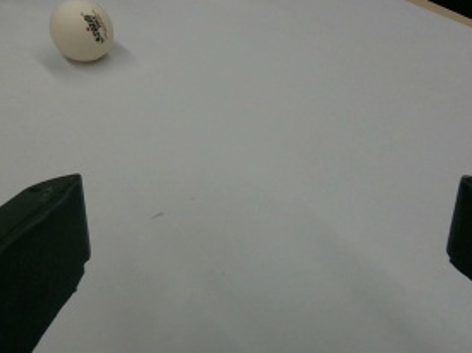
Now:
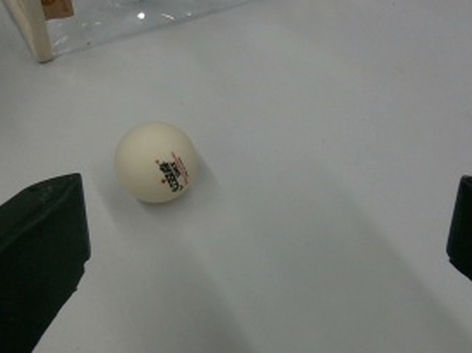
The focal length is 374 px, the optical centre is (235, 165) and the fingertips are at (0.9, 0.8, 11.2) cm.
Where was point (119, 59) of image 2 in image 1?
out of view
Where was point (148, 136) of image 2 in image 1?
[73, 3]
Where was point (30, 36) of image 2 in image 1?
out of view
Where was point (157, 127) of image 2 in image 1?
[80, 0]
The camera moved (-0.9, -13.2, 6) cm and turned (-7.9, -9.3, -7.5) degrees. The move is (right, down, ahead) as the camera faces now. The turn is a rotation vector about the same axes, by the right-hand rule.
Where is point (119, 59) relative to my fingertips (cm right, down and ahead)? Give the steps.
Same point in image 1: out of view, so can't triangulate
Depth by eye ~ 25.2 cm
Right of the camera = (x - centre x) * depth / focal length = (119 - 235) * 25.2 / 374 = -7.8 cm
Down from the camera = (y - centre y) * depth / focal length = (59 - 165) * 25.2 / 374 = -7.1 cm
Offset = (right, down, depth) - fingertips = (-7.8, -7.1, 25.2) - (0.9, 0.8, 11.2) = (-8.7, -7.9, 14.0) cm
Between the fingers? no
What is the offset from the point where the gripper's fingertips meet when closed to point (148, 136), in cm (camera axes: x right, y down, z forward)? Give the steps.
Same point in image 1: (73, 3)
Lens distortion: small
Corrected for the turn = (73, 3) rotated by (7.9, 9.3, 7.5) degrees = (158, -69)
Shift in y = -69 - 136 = -205 px
Pixels from centre = -69 - 165 = -234 px
Depth = (focal length * move down - pixels from centre * move ahead) / shift = (374 * (-13.2) - (-234) * 6) / (-205) = (-4936.8 - (-1404)) / (-205) = -3532.8 / (-205) = 17.2 cm
Right of the camera = (x - centre x) * depth / focal length = (148 - 235) * 17.2 / 374 = -4.0 cm
Down from the camera = (y - centre y) * depth / focal length = (136 - 165) * 17.2 / 374 = -1.3 cm
Offset = (right, down, depth) - fingertips = (-4.0, -1.3, 17.2) - (0.9, 0.8, 11.2) = (-4.9, -2.1, 6.0) cm
Between the fingers? no
